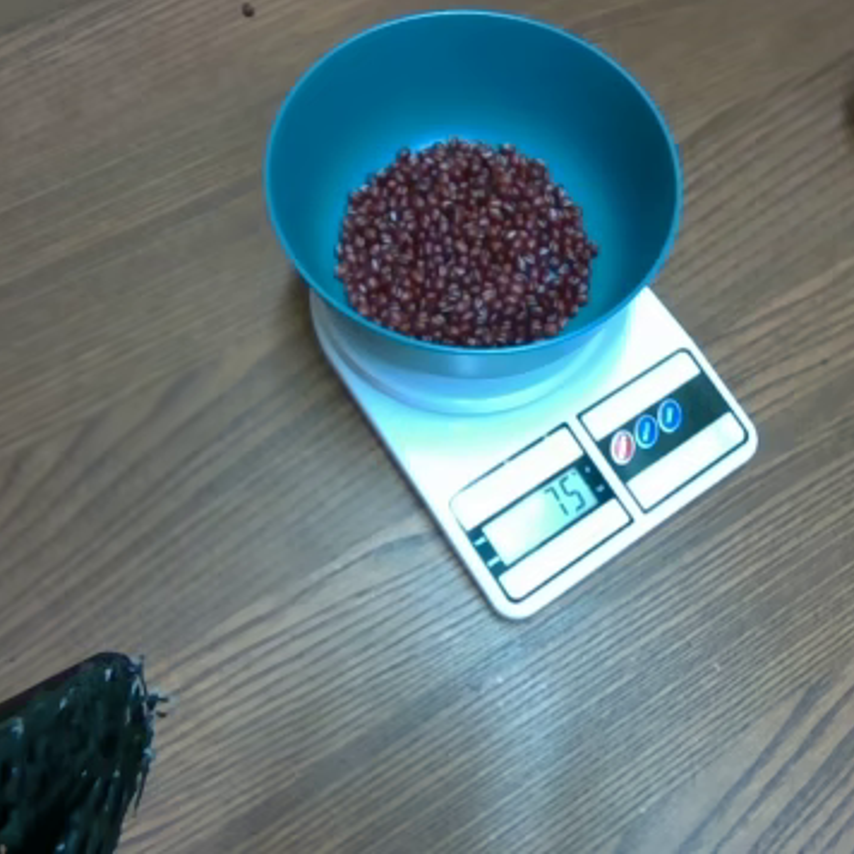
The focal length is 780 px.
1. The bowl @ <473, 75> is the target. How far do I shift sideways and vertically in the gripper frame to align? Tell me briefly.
Go 2.6 centimetres left and 5.9 centimetres up.
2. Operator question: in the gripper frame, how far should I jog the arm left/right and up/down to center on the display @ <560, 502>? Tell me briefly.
The gripper should go 1.4 centimetres right and 11.4 centimetres down.
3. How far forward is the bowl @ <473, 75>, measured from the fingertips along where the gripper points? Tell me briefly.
The bowl @ <473, 75>: 32.3 centimetres.
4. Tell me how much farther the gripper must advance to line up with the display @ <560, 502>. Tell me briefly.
About 23.0 centimetres.
